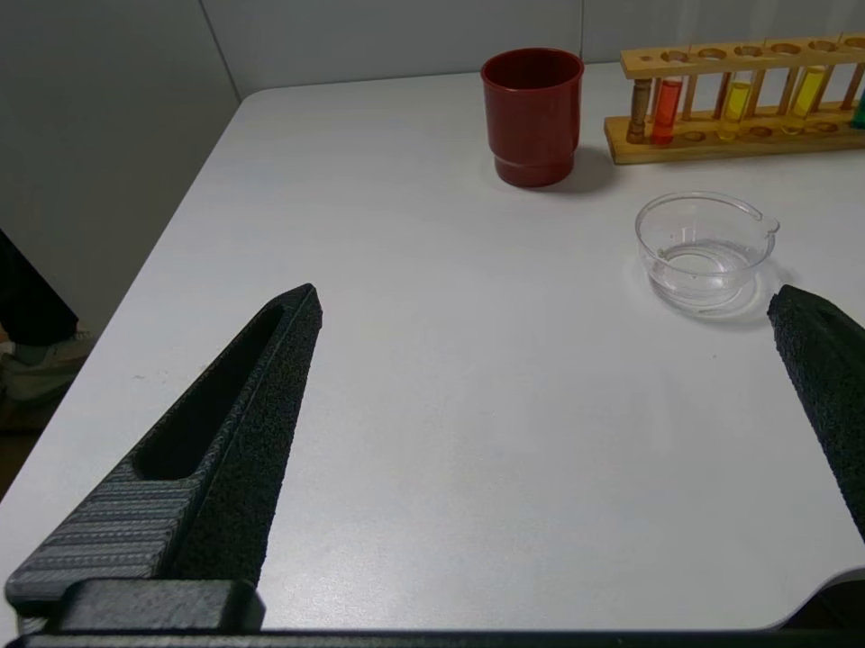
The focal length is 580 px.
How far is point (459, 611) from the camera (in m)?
0.262
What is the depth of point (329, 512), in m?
0.301
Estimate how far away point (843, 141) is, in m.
0.496
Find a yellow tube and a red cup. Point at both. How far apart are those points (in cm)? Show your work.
Yellow tube: at (814, 73), depth ≈ 47.0 cm
Red cup: at (538, 145), depth ≈ 46.5 cm
Offset in the image plane ≈ 23.5 cm
Depth offset = 47.0 - 46.5 = 0.5 cm
Distance = √(offset in the image plane² + depth offset²) = √(23.5² + 0.5²) = 23.5 cm
